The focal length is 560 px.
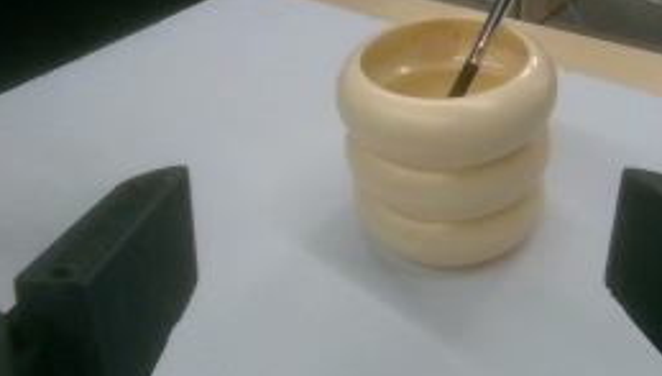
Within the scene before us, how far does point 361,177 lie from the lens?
273 mm

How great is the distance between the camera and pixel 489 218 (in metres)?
0.260

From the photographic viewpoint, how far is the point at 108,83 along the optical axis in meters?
0.488

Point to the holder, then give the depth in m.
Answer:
[448,152], 0.229 m

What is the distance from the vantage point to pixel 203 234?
0.332 metres

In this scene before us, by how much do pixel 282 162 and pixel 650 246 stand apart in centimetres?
29.7

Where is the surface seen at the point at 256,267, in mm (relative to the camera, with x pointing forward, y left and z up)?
(306, 40, -43)

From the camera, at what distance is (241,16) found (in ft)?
1.833

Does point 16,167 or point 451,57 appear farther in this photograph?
point 16,167

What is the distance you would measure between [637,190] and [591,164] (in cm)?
26.1

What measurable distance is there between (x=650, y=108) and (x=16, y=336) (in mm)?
393

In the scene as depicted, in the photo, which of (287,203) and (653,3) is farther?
(653,3)

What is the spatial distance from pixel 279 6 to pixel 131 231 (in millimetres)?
527

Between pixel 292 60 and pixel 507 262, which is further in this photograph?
pixel 292 60

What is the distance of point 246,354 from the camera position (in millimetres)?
266

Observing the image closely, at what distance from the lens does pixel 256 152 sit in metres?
0.385

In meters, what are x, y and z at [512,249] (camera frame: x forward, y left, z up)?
(0.289, -0.095, -0.032)

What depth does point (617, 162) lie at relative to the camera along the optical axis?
32.6 centimetres
